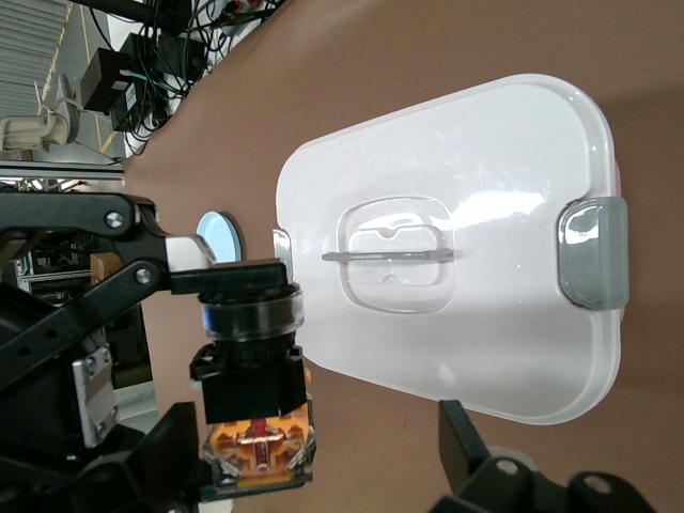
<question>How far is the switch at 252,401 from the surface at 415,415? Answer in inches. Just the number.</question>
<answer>17.9</answer>
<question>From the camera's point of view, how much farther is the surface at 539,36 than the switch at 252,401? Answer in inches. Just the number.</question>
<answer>10.4</answer>
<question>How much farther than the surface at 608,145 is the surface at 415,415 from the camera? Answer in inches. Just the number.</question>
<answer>11.9</answer>
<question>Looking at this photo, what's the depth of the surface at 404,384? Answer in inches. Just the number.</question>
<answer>13.9</answer>
